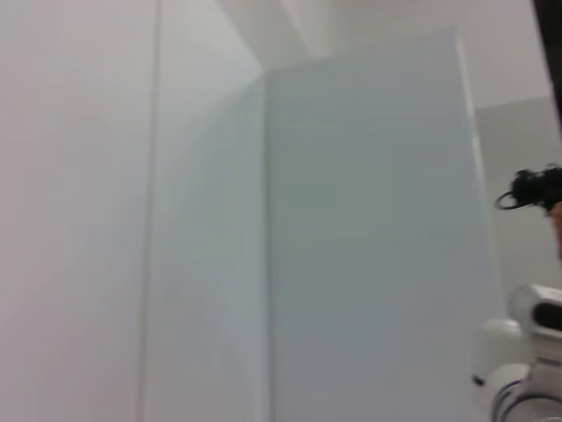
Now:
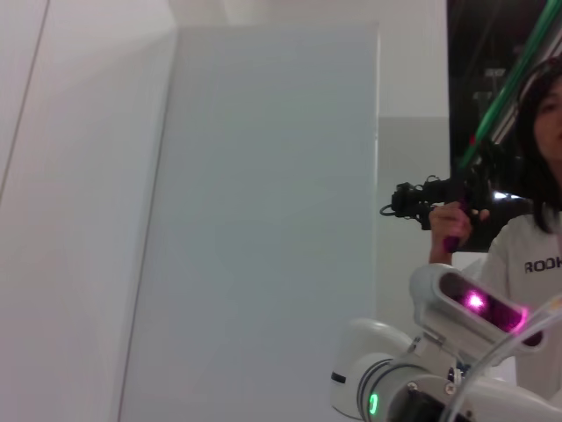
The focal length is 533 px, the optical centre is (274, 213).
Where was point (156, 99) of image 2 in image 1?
[256, 142]
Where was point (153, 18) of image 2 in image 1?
[242, 70]
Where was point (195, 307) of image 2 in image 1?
[322, 328]
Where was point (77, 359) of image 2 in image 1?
[226, 388]
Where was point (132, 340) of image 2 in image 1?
[269, 366]
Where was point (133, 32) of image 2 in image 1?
[227, 87]
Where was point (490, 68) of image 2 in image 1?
out of view
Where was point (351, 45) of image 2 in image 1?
[432, 52]
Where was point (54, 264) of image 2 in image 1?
[195, 306]
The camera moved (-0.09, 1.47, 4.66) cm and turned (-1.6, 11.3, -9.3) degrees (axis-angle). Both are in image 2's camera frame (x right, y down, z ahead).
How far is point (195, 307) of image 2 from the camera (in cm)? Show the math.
Same point in image 1: (322, 328)
Lens distortion: small
Corrected for the turn = (322, 328) rotated by (1.6, -11.3, 9.3) degrees = (199, 311)
Disparity in x = 199 - 195 = 4 px, too small to triangulate
Depth ≈ 85.4 cm
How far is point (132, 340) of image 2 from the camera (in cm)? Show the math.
Same point in image 1: (269, 366)
Lens distortion: small
Corrected for the turn = (269, 366) rotated by (1.6, -11.3, 9.3) degrees = (139, 342)
Disparity in x = 139 - 132 = 7 px, too small to triangulate
Depth ≈ 85.2 cm
